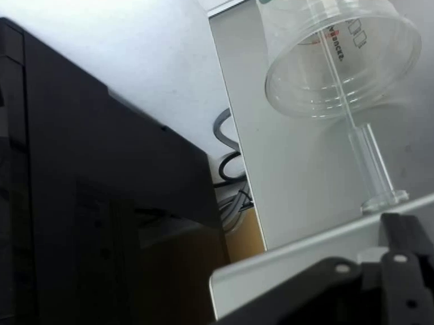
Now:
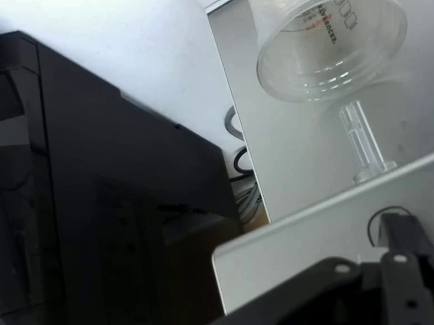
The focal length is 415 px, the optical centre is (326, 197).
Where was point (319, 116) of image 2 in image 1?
[321, 133]
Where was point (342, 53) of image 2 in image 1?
[350, 71]
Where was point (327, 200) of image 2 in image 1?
[337, 227]
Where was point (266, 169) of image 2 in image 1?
[262, 183]
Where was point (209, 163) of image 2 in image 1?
[193, 168]
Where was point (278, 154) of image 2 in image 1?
[275, 168]
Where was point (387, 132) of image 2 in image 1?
[390, 155]
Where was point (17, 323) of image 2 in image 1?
out of view
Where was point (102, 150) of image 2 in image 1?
[85, 149]
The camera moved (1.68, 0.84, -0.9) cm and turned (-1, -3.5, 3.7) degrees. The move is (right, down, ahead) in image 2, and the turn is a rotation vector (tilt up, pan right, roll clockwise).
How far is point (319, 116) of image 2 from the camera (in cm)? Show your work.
In image 1: (321, 133)
Lens distortion: small
Corrected for the turn = (321, 133) rotated by (1, 3.5, -3.7) degrees = (342, 125)
Parallax in x = 342 - 319 = 23 px
Pixels from centre = 342 - 326 = 16 px
Depth = (focal length * move right - pixels from centre * move ahead) / parallax = (415 * 1.68 - 16 * (-0.9)) / 23 = (697.2 - (-14.4)) / 23 = 711.6 / 23 = 30.9 cm
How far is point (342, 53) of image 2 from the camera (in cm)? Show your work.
In image 1: (350, 71)
Lens distortion: small
Corrected for the turn = (350, 71) rotated by (1, 3.5, -3.7) degrees = (367, 60)
Parallax in x = 367 - 342 = 25 px
Pixels from centre = 367 - 326 = 41 px
Depth = (focal length * move right - pixels from centre * move ahead) / parallax = (415 * 1.68 - 41 * (-0.9)) / 25 = (697.2 - (-36.9)) / 25 = 734.1 / 25 = 29.4 cm
